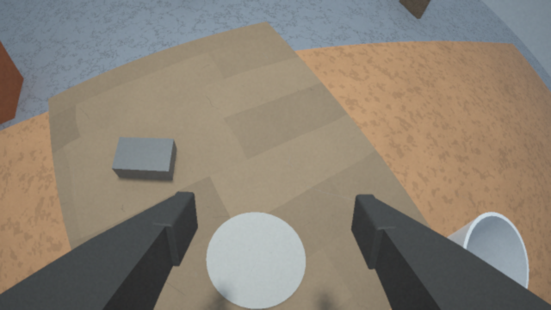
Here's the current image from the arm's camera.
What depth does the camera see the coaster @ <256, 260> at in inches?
I'd say 8.8 inches.
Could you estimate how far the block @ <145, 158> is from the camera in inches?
Roughly 9.3 inches.
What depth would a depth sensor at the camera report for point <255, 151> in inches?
Looks like 11.0 inches.
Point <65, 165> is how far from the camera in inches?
That's 9.3 inches.
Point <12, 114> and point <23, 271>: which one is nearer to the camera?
Point <23, 271>.
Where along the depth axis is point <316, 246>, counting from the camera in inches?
I'd estimate 9.5 inches.
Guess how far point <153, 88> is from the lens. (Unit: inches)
About 11.8 inches.
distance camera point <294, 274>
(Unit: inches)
8.7 inches, roughly.
